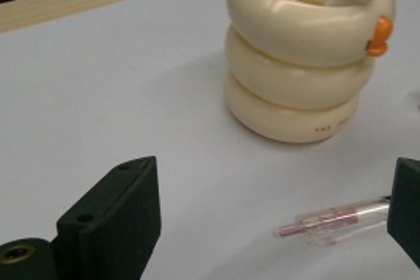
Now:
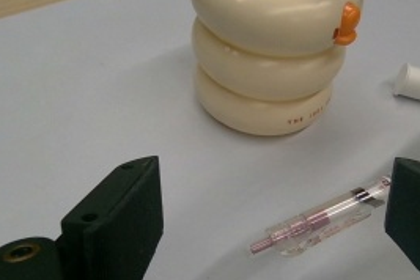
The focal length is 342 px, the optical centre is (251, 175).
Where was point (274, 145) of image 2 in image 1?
[300, 152]
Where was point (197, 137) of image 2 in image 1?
[225, 142]
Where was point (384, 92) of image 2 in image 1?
[411, 103]
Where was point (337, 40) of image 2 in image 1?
[368, 51]
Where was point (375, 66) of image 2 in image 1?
[400, 78]
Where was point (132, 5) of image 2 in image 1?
[164, 12]
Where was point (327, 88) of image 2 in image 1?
[355, 98]
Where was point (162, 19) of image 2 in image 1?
[193, 26]
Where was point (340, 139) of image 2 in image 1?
[365, 148]
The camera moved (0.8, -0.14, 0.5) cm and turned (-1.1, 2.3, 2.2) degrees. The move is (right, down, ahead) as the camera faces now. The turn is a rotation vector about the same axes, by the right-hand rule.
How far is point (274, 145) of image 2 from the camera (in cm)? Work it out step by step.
Same point in image 1: (300, 152)
Lens distortion: small
Corrected for the turn = (300, 152) rotated by (1.1, -2.3, -2.2) degrees = (285, 144)
Parallax in x = 285 - 274 = 11 px
Pixels from centre = 285 - 251 = 34 px
Depth = (focal length × move right - pixels from centre × move ahead) / parallax = (342 × 0.8 - 34 × 0.5) / 11 = (273.6 - 17) / 11 = 256.6 / 11 = 23.3 cm
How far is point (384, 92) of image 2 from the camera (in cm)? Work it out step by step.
Same point in image 1: (411, 103)
Lens distortion: small
Corrected for the turn = (411, 103) rotated by (1.1, -2.3, -2.2) degrees = (392, 92)
Parallax in x = 392 - 384 = 8 px, too small to triangulate
Depth by eye ≈ 29.2 cm
